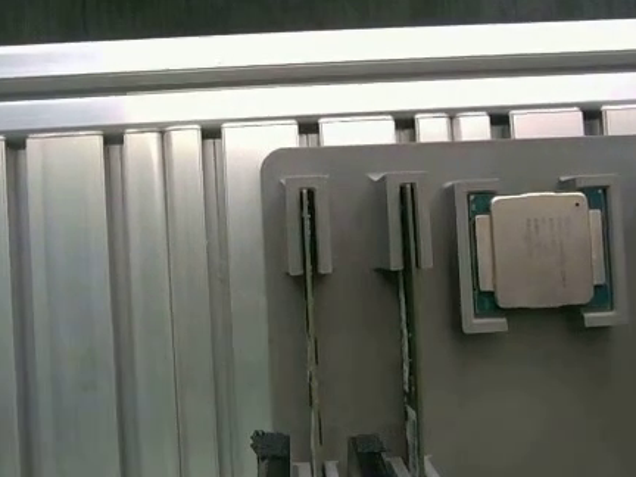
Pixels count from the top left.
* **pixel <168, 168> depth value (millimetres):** 234
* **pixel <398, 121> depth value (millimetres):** 244
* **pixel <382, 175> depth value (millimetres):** 233
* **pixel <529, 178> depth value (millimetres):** 237
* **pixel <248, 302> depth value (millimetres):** 231
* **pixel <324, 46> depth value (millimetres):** 240
